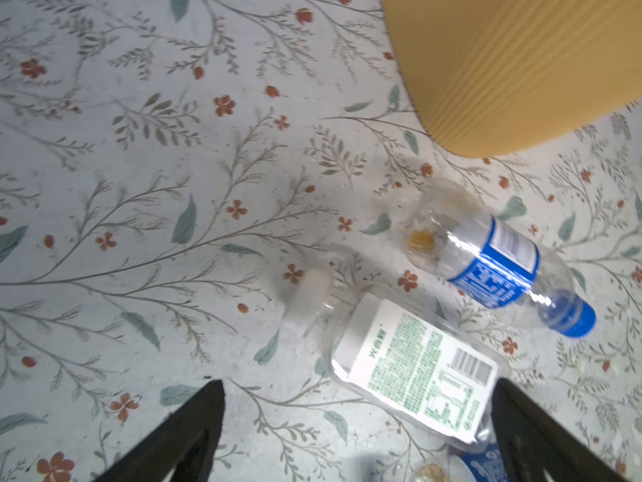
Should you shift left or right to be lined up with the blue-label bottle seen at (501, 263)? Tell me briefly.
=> Confirmed: right.
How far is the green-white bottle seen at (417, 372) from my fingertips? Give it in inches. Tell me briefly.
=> Around 3.7 inches to the green-white bottle seen at (417, 372).
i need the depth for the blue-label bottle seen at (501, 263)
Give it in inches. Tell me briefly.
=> Roughly 6.9 inches.
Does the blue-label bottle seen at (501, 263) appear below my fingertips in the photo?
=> No.
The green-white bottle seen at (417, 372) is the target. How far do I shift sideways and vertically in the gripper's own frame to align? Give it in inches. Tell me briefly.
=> Shift 1.6 inches to the right and 2.4 inches down.
